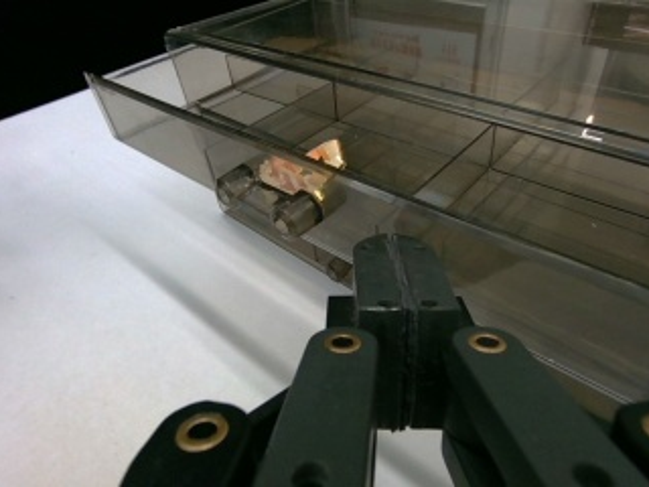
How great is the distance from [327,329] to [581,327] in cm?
4.6

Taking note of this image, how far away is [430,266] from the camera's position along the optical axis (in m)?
0.087

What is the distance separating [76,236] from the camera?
27.7 cm

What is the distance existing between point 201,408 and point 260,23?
202mm

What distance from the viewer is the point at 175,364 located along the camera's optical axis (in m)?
0.196

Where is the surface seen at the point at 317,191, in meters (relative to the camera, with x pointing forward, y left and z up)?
(0.116, 0.002, 0.014)

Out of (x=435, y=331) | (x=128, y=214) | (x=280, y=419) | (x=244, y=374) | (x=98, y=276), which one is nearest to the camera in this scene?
(x=280, y=419)

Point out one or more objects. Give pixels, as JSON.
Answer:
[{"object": "drawer", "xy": [410, 191]}]

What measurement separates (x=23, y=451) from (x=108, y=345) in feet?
0.161

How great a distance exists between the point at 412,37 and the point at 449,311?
21.9 centimetres

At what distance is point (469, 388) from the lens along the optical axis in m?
0.061

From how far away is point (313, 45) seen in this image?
0.249 m

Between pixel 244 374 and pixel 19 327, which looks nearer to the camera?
pixel 244 374

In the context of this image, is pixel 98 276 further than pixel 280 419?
Yes

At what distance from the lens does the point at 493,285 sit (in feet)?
0.282

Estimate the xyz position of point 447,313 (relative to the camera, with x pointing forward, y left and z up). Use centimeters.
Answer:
(7.5, -2.1, -1.2)

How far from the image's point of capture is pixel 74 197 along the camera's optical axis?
0.311 m

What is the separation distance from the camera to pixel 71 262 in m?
0.258
